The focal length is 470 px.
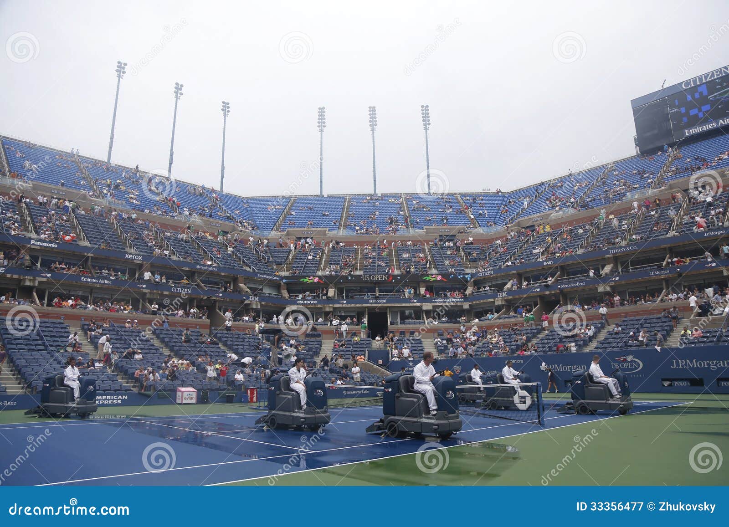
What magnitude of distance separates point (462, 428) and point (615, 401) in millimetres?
5560

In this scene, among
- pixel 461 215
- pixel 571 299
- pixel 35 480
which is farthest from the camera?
pixel 461 215

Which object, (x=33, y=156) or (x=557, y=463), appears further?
(x=33, y=156)

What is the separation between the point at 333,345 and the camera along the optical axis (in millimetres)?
36594

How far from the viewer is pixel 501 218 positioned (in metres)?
51.9

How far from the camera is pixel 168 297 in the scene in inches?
1394

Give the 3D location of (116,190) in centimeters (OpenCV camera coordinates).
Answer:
(-2232, -656, 4269)

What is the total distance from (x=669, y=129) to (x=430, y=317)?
2933 cm

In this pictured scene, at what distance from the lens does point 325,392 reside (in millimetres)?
11750

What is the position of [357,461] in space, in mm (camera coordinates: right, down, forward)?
(-102, 3064, 7336)

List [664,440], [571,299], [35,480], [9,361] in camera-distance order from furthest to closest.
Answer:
1. [571,299]
2. [9,361]
3. [664,440]
4. [35,480]

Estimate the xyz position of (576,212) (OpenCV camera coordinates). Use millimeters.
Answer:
(19106, -4638, 42750)

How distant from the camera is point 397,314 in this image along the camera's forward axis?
4406 cm

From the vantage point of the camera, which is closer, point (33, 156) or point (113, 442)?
point (113, 442)

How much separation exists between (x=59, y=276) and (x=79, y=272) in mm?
1481

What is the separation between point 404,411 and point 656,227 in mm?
31697

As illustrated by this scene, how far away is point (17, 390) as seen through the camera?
60.7ft

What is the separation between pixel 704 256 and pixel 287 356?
26663 mm

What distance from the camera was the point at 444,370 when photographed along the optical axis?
48.2 ft

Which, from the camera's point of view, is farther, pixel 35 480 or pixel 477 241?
pixel 477 241

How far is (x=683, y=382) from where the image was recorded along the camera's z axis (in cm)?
2169

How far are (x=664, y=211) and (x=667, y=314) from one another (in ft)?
40.5

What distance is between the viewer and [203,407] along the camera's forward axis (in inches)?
761
